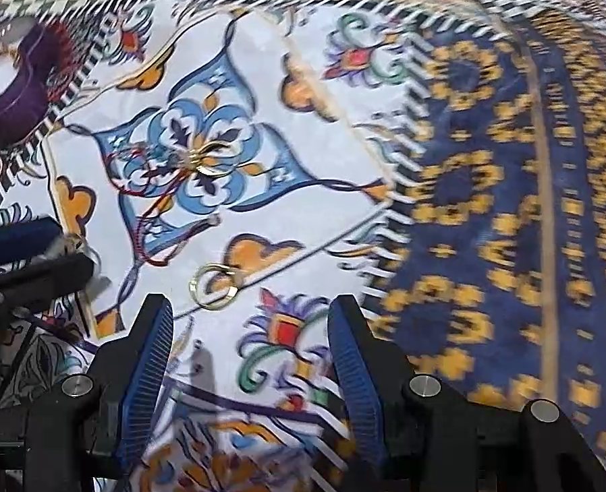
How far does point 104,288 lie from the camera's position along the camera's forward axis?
0.534 ft

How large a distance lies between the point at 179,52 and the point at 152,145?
0.057 m

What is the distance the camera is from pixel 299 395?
5.30 inches

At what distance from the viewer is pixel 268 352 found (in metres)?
0.153

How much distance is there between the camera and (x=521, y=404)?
3.54 inches

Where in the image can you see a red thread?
(169, 189)

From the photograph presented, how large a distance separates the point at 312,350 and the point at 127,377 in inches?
3.01

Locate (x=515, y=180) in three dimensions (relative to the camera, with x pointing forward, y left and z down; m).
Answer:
(0.145, -0.083, -0.023)

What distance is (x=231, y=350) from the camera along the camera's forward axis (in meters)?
0.156

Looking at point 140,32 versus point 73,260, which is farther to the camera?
point 140,32

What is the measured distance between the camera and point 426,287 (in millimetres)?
134

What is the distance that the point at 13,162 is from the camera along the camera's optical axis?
191 mm

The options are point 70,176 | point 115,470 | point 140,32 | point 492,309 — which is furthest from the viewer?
point 140,32

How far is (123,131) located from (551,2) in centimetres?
43.7

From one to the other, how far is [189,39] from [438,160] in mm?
147

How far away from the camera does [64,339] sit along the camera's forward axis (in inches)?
5.96

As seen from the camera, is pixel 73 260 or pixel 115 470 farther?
pixel 73 260

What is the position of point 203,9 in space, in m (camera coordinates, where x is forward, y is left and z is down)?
(0.207, 0.054, -0.136)
